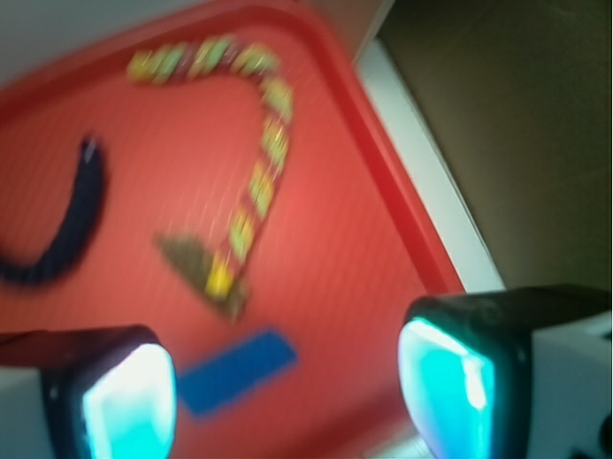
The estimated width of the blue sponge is 3.0cm.
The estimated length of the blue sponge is 7.5cm.
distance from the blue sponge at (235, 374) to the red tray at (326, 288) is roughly 8.0cm
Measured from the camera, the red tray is 21.1cm away.
